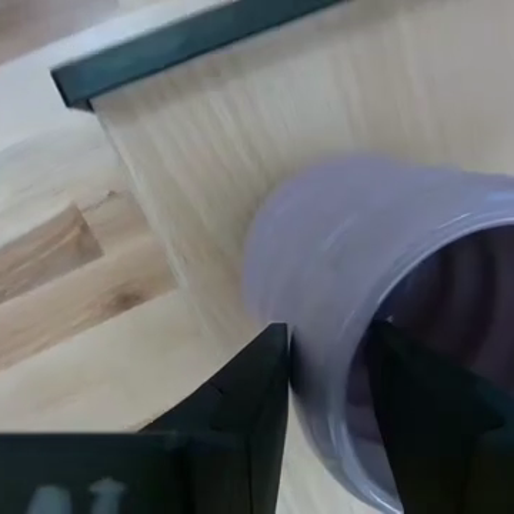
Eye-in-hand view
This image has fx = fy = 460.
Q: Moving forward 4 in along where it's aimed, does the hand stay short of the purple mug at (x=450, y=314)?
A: No.
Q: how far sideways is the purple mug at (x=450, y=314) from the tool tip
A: 4.6 cm to the right.
